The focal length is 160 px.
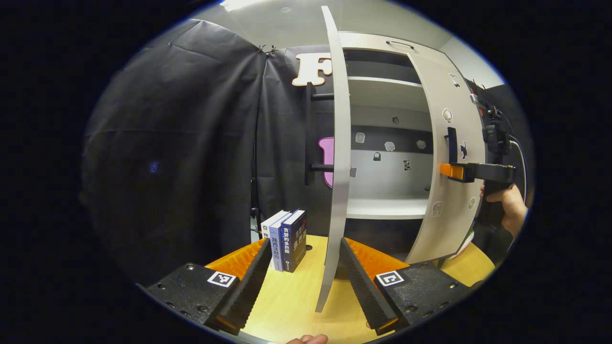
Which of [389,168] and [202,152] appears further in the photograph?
[389,168]

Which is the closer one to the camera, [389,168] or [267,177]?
[389,168]

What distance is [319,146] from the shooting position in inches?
28.00

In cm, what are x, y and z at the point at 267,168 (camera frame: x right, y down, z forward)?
(-18.6, -3.3, 73.0)

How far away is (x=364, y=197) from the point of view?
0.560 m

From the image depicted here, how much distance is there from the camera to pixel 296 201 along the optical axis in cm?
78.0

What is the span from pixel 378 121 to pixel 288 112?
0.439 m

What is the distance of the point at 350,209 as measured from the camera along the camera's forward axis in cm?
41.1

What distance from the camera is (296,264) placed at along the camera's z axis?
19.84 inches

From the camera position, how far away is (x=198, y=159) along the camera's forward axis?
1.483 ft

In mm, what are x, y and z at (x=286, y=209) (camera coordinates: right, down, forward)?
(-105, 218, 799)

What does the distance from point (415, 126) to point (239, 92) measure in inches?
32.20

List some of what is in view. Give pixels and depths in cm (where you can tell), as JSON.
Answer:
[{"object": "bright ceiling strip", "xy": [239, 4]}, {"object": "black cloth", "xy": [177, 157], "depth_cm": 37.1}, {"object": "cabinet", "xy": [387, 143], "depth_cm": 57.6}]

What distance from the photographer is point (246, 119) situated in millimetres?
636

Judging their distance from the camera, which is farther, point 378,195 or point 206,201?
point 378,195

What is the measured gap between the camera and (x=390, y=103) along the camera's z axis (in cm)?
50.5

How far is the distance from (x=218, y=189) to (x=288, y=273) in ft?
1.552

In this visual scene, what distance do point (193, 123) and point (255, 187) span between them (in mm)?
472
